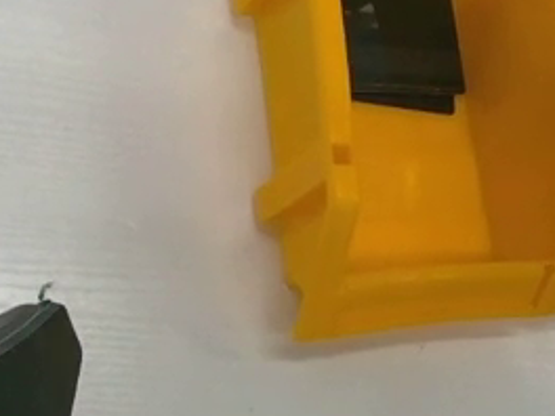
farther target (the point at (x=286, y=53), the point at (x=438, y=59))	the point at (x=438, y=59)
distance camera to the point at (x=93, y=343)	333 millimetres
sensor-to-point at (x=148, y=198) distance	355 millimetres
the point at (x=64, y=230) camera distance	340 millimetres
